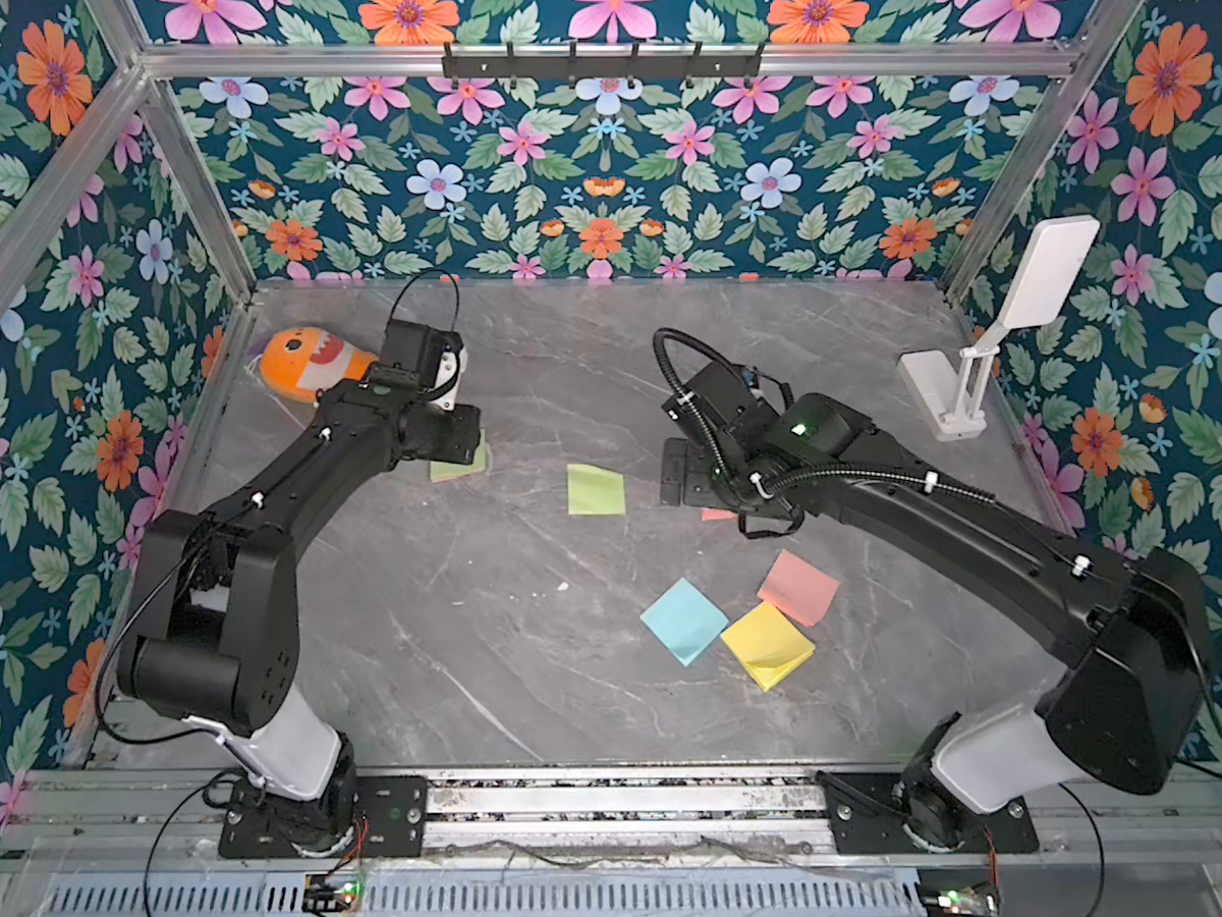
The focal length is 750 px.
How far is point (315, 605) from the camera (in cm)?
89.7
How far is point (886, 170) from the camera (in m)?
1.105
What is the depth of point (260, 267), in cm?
124.4
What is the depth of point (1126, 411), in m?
0.911
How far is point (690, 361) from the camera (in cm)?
113.5
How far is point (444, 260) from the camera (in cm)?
123.2
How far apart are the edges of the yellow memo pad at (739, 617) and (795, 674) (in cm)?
8.3
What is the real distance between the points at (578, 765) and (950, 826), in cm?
35.3
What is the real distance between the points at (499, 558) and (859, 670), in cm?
43.7
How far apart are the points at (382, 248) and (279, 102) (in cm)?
27.9
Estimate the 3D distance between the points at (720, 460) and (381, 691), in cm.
49.0
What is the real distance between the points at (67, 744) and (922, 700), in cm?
95.9
